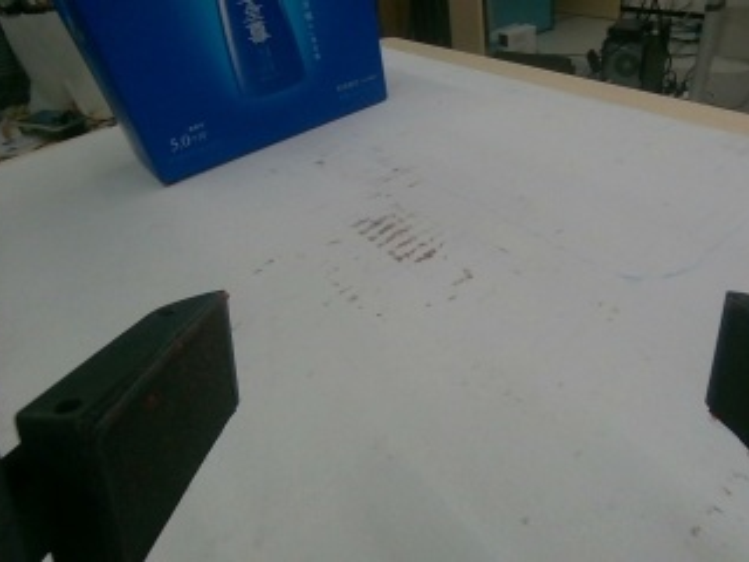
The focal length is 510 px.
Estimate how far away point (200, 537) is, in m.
0.224
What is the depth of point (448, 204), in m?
0.405
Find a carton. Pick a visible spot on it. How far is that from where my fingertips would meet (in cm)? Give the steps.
Where the fingertips would meet: pixel (463, 310), depth ~ 11.2 cm
Carton: pixel (232, 71), depth ~ 49.2 cm
Forward = object depth - fingertip depth = 49.2 - 11.2 = 38.0 cm
Right of the fingertips ~ -19.4 cm
Down from the fingertips ~ -21.0 cm
Total distance = sqrt(forward**2 + right**2 + down**2) = sqrt(38.0**2 + (-19.4)**2 + (-21.0)**2) = 47.6 cm
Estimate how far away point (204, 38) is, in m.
0.464
